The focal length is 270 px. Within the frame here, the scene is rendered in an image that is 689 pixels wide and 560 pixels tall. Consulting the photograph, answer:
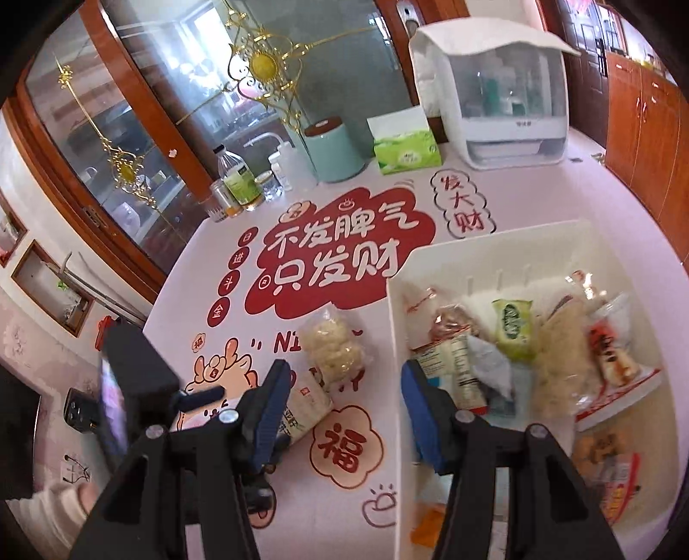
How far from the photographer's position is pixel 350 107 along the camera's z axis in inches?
20.19

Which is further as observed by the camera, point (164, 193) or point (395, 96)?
point (164, 193)

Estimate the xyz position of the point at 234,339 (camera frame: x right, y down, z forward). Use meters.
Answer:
(-0.174, 0.067, 0.383)

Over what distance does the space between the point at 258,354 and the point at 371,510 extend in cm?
25.0

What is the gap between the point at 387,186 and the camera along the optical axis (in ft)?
1.58

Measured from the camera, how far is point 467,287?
0.27m

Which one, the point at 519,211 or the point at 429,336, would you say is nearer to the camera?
the point at 429,336

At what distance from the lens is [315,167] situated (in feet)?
1.80

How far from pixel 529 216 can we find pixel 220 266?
599mm

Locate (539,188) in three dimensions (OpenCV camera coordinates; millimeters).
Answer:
(342, -190, 341)

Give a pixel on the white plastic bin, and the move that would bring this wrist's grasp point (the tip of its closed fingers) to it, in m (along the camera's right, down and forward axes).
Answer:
[397,345], offset (0.039, 0.002, 0.071)

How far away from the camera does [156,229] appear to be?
123.2 centimetres

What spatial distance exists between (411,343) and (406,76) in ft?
1.89

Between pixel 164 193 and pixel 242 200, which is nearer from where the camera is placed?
pixel 242 200

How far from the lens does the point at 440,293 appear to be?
0.28 meters

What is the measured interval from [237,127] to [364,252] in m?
0.51

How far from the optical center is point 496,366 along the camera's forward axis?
0.18 meters

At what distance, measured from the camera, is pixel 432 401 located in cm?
8.5
